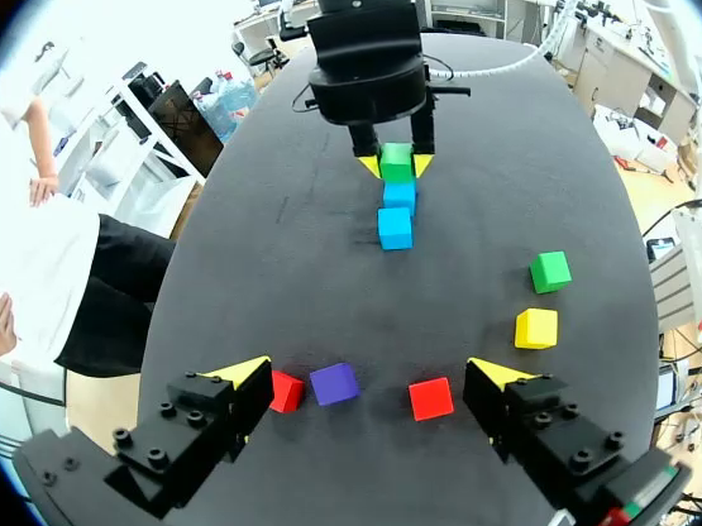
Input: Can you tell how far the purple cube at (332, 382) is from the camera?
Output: Looks like 20.0 centimeters.
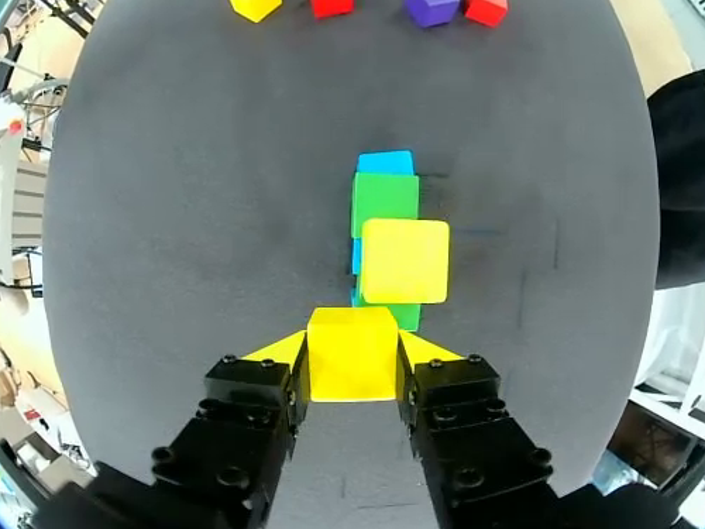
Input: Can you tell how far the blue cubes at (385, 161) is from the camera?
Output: Looks like 15.5 centimeters.
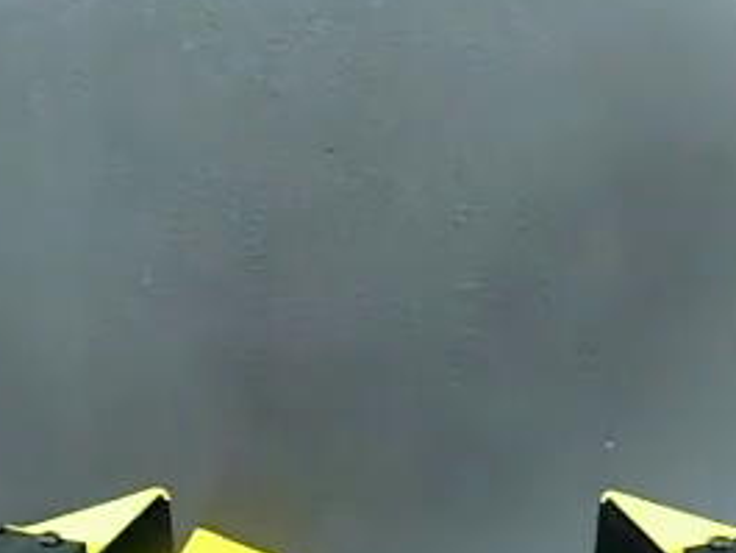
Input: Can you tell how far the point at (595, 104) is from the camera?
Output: Looks like 16.8 centimeters.
